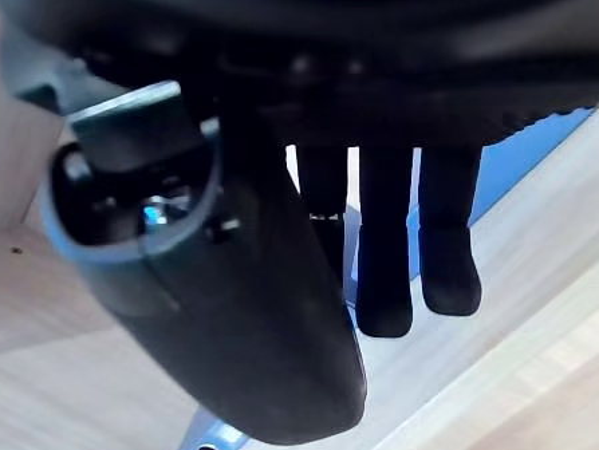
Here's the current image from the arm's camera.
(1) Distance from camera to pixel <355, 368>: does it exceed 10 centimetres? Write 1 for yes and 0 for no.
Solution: 0
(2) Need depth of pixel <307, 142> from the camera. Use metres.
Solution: 0.066 metres.
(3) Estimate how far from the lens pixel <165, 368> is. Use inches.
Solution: 2.8 inches.
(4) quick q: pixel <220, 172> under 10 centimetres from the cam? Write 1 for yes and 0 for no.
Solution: 1
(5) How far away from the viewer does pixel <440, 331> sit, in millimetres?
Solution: 208 millimetres.
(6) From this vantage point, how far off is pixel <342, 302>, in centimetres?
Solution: 7.8 centimetres.
